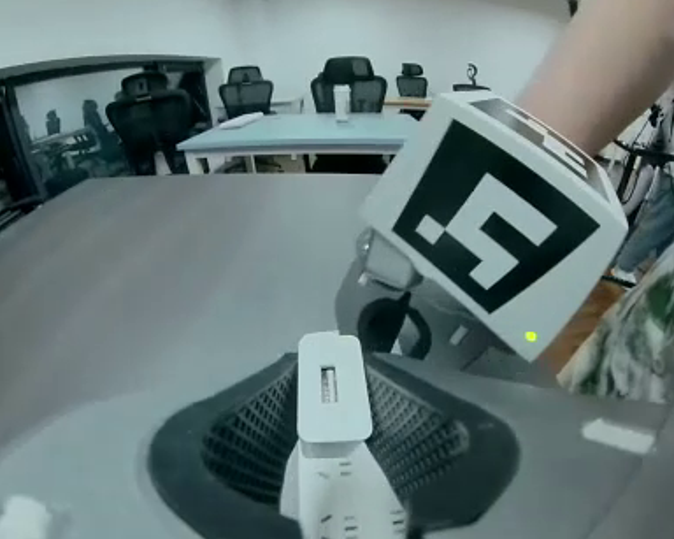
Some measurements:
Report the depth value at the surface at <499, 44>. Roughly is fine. Along the camera's viewing axis, the surface at <499, 44> is 2712 mm out.
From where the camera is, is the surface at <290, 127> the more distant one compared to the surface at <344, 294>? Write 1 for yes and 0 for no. 1
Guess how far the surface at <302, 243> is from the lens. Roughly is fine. The camera is separated from the surface at <302, 243> by 413 mm.
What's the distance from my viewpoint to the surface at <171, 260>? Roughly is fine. Relative to the camera, the surface at <171, 260> sits at a depth of 367 mm.
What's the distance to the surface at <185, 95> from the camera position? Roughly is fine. The picture puts the surface at <185, 95> at a depth of 1221 mm.
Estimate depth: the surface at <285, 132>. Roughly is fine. By my estimate, the surface at <285, 132> is 1088 mm from the camera.
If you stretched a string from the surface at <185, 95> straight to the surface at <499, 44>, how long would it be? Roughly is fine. Going straight from the surface at <185, 95> to the surface at <499, 44> covers 4292 mm.
